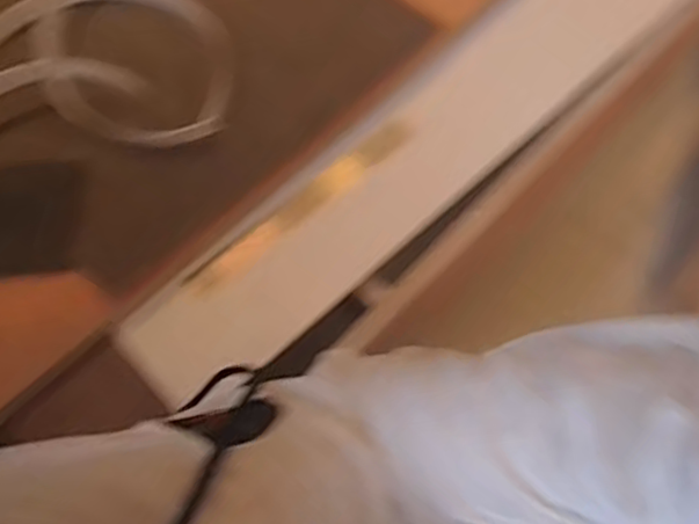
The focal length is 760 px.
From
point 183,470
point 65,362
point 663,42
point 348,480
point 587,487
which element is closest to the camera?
point 587,487

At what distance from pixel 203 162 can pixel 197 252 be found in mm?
74

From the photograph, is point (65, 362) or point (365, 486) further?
point (65, 362)

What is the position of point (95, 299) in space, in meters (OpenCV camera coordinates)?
(-0.195, 0.028, 0.625)

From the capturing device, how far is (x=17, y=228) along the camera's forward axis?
0.634 meters

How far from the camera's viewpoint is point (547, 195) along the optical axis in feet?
2.320

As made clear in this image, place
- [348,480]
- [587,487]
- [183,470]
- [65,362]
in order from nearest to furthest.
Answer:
[587,487], [183,470], [348,480], [65,362]

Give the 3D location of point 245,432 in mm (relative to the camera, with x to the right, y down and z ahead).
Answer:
(-40, 67, 313)

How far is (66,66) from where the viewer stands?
26.48 inches

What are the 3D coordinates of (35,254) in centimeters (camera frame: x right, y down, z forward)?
(-24.1, -0.7, 62.9)

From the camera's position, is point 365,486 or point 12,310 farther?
point 12,310

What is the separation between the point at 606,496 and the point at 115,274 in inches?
18.72

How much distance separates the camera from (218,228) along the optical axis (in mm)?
650

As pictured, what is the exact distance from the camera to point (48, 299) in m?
0.620

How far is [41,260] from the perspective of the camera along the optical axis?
24.74 inches

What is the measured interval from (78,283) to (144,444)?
1.190ft

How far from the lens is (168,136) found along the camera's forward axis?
638mm

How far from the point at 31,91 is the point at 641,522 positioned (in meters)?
0.610

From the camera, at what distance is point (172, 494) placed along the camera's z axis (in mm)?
272

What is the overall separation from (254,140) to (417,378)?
37.0cm

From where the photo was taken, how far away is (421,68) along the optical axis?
0.699m

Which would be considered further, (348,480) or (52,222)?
(52,222)

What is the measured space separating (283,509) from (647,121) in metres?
0.839
